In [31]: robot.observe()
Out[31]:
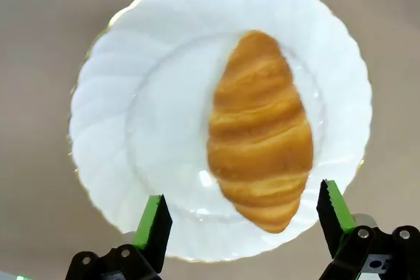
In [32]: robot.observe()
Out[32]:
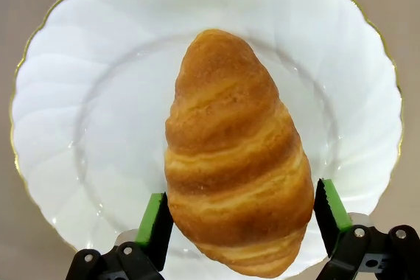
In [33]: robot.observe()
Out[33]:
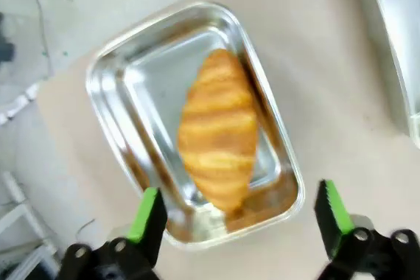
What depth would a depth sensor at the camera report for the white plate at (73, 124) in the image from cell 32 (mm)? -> approximately 121 mm
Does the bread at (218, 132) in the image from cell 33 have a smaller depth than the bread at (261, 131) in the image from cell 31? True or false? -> false
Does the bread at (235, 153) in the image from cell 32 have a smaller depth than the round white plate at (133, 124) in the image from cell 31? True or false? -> true
